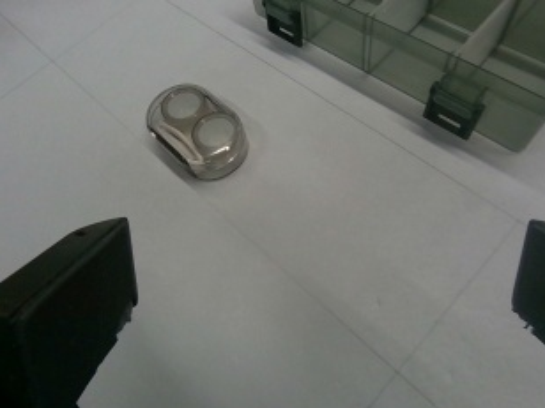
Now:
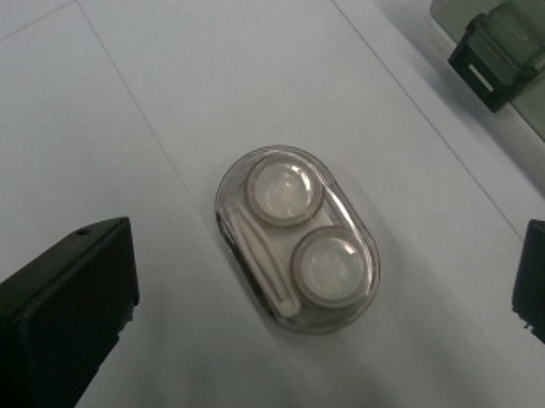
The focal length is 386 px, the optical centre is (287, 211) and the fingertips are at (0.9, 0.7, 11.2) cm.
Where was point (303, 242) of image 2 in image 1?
[197, 124]
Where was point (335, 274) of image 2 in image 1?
[219, 134]
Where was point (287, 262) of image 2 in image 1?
[190, 137]
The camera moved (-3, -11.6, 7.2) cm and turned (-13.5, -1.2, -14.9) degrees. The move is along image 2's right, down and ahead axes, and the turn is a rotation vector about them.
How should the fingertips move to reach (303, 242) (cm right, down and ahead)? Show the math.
Match in image 1: (197, 124)
Lens distortion: small
With the camera's turn undone = (197, 124) rotated by (13.5, 1.2, 14.9) degrees = (238, 1)
Parallax in y = 1 - 242 = -241 px
Pixels from centre = 1 - 211 = -210 px
Depth = (focal length · move down - pixels from centre · move ahead) / parallax = (386 · (-11.6) - (-210) · 7.2) / (-241) = (-4477.6 - (-1512)) / (-241) = -2965.6 / (-241) = 12.3 cm
Right of the camera = (x - centre x) · depth / focal length = (303 - 287) · 12.3 / 386 = 0.5 cm
Down from the camera = (y - centre y) · depth / focal length = (242 - 211) · 12.3 / 386 = 1.0 cm
From the fingertips = (right, down, depth) - fingertips = (0.5, 1.0, 12.3) - (0.9, 0.7, 11.2) = (-0.4, 0.3, 1.1) cm
Between the fingers? maybe
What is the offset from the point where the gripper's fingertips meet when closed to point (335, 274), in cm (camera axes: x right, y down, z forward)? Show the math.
Match in image 1: (219, 134)
Lens distortion: small
With the camera's turn undone = (219, 134) rotated by (13.5, 1.2, 14.9) degrees = (258, 19)
Parallax in y = 19 - 274 = -255 px
Pixels from centre = 19 - 211 = -192 px
Depth = (focal length · move down - pixels from centre · move ahead) / parallax = (386 · (-11.6) - (-192) · 7.2) / (-255) = (-4477.6 - (-1382.4)) / (-255) = -3095.2 / (-255) = 12.1 cm
Right of the camera = (x - centre x) · depth / focal length = (335 - 287) · 12.1 / 386 = 1.5 cm
Down from the camera = (y - centre y) · depth / focal length = (274 - 211) · 12.1 / 386 = 2.0 cm
From the fingertips = (right, down, depth) - fingertips = (1.5, 2.0, 12.1) - (0.9, 0.7, 11.2) = (0.6, 1.3, 0.9) cm
Between the fingers? maybe
